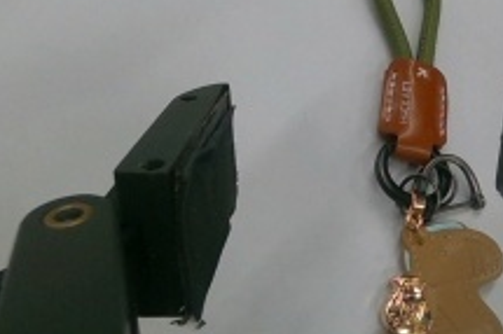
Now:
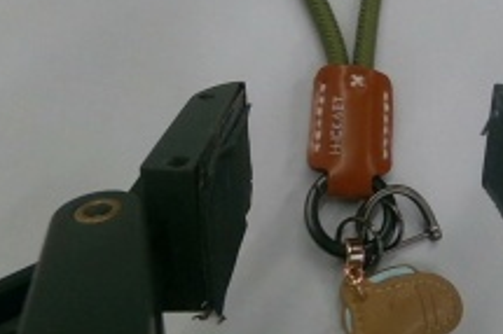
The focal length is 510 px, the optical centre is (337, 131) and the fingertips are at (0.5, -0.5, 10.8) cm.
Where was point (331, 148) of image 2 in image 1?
[400, 119]
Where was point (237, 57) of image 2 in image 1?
[318, 55]
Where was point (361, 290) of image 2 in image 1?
[421, 234]
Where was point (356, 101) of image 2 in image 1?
[421, 87]
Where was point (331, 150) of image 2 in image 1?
[400, 120]
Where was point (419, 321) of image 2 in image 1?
[468, 268]
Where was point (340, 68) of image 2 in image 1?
[409, 62]
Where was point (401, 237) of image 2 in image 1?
[452, 199]
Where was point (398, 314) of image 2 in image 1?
[450, 260]
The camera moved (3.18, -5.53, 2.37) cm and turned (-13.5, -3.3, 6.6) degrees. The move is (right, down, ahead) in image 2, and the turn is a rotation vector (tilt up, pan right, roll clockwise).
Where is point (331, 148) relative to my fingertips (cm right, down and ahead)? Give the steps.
Same point in image 1: (400, 119)
Lens distortion: small
Without the rotation = (400, 119) rotated by (13.5, 3.3, -6.6) degrees = (424, -14)
Parallax in y = -14 − 148 = -162 px
Pixels from centre = -14 − 131 = -145 px
Depth = (focal length × move down − pixels from centre × move ahead) ÷ parallax = (510 × (-5.53) − (-145) × 2.37) ÷ (-162) = (-2820.3 − (-343.65)) ÷ (-162) = -2476.65 ÷ (-162) = 15.3 cm
Right of the camera = (x − centre x) × depth ÷ focal length = (331 − 337) × 15.3 ÷ 510 = -0.2 cm
Down from the camera = (y − centre y) × depth ÷ focal length = (148 − 131) × 15.3 ÷ 510 = 0.5 cm
From the fingertips = (right, down, depth) − fingertips = (-0.2, 0.5, 15.3) − (0.5, -0.5, 10.8) = (-0.7, 1.0, 4.5) cm
Between the fingers? no
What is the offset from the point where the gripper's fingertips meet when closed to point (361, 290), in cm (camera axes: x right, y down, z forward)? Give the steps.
Same point in image 1: (421, 234)
Lens distortion: small
Without the rotation = (421, 234) rotated by (13.5, 3.3, -6.6) degrees = (454, 101)
Parallax in y = 101 − 290 = -189 px
Pixels from centre = 101 − 131 = -30 px
Depth = (focal length × move down − pixels from centre × move ahead) ÷ parallax = (510 × (-5.53) − (-30) × 2.37) ÷ (-189) = (-2820.3 − (-71.1)) ÷ (-189) = -2749.2 ÷ (-189) = 14.5 cm
Right of the camera = (x − centre x) × depth ÷ focal length = (361 − 337) × 14.5 ÷ 510 = 0.7 cm
Down from the camera = (y − centre y) × depth ÷ focal length = (290 − 131) × 14.5 ÷ 510 = 4.5 cm
From the fingertips = (right, down, depth) − fingertips = (0.7, 4.5, 14.5) − (0.5, -0.5, 10.8) = (0.2, 5.0, 3.7) cm
Between the fingers? no
